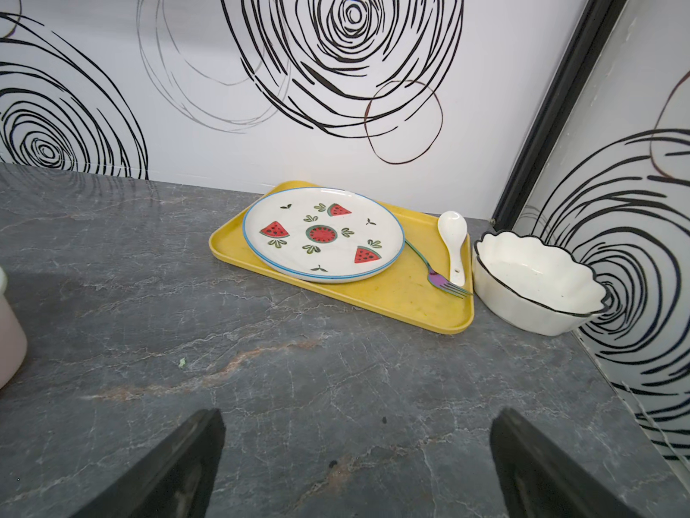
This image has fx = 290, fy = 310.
> What's the left-right separation from the fingertips to the yellow tray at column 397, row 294?
I'd say 4.4 cm right.
> Along the approach direction, how far is the yellow tray past the fingertips?
About 20.8 cm.
> How far must I translate sideways so my jaws align with the white bowl at column 538, row 290?
22.1 cm right, approximately.
> Would moving the gripper 35 cm in its pointing direction leave it still before the white bowl at column 538, row 290?
no
